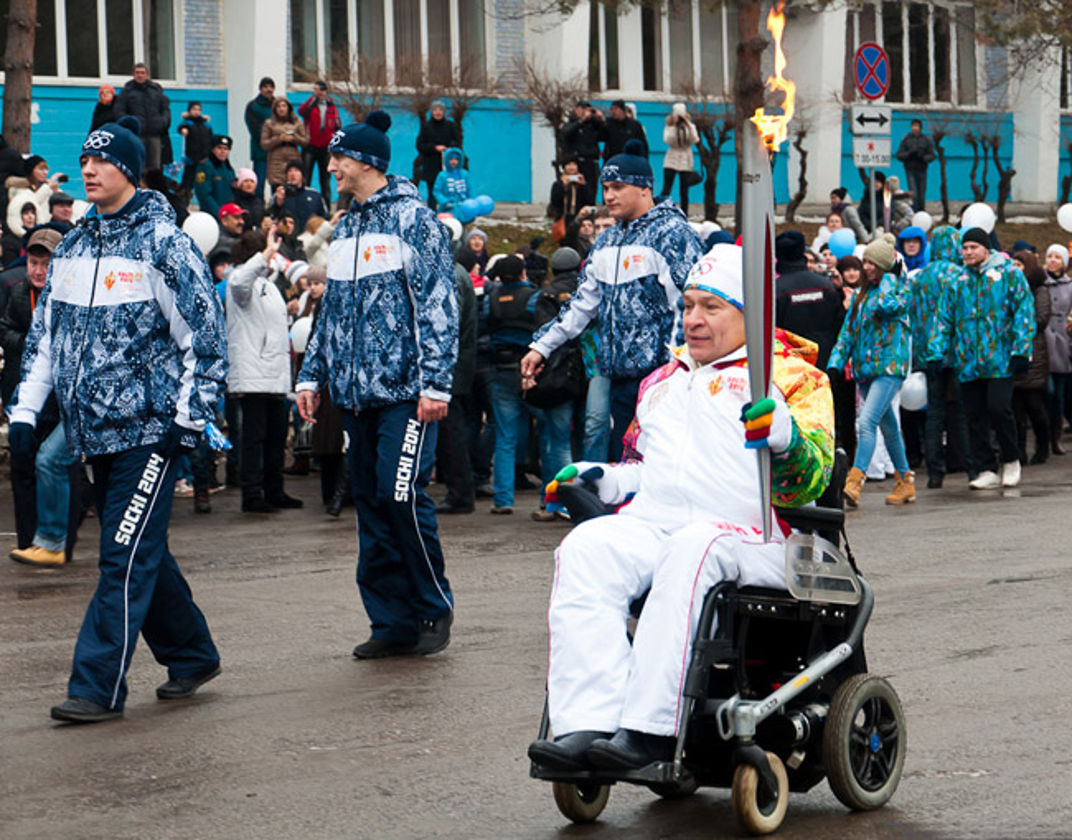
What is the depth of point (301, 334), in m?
16.562
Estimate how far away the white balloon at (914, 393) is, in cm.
1792.2
